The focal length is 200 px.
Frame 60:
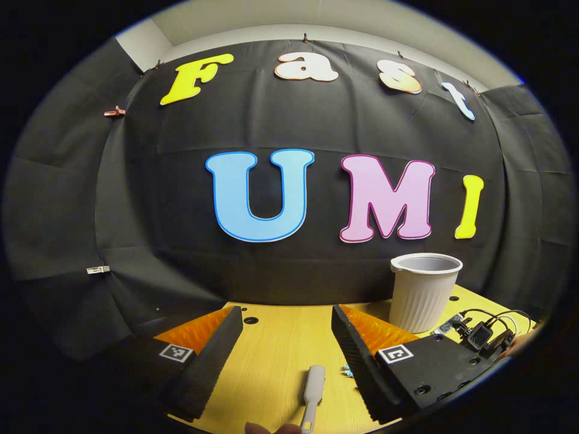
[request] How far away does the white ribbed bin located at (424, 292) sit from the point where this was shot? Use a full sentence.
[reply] Judging by eye, the white ribbed bin located at (424, 292) is 38.3 cm from the camera.
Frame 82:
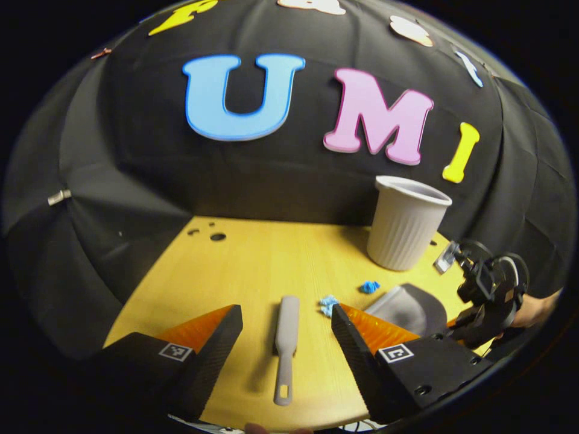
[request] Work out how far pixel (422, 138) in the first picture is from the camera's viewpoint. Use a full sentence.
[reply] The distance between the lens and pixel (422, 138) in the first picture is 49.9 cm.
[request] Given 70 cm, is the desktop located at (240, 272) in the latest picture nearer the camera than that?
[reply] Yep
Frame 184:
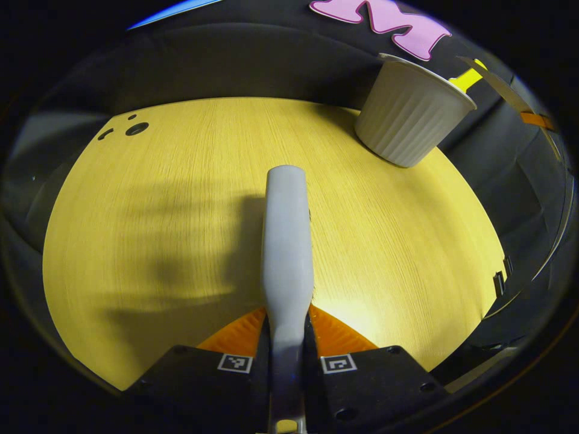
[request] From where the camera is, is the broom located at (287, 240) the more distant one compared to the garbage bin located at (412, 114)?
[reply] Nope
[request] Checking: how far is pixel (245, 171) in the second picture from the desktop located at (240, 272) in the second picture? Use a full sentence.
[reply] Taking depth into account, pixel (245, 171) in the second picture and the desktop located at (240, 272) in the second picture are 30.8 cm apart.
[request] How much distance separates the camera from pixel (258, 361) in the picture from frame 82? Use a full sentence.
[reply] The camera is separated from pixel (258, 361) in the picture from frame 82 by 23.8 cm.
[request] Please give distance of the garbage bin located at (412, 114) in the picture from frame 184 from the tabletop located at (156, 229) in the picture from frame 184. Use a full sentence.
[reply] As the crow flies, the garbage bin located at (412, 114) in the picture from frame 184 to the tabletop located at (156, 229) in the picture from frame 184 is 42.5 cm.
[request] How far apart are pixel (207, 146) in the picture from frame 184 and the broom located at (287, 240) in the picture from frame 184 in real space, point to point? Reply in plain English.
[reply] Straight-line distance, pixel (207, 146) in the picture from frame 184 to the broom located at (287, 240) in the picture from frame 184: 22.8 cm.
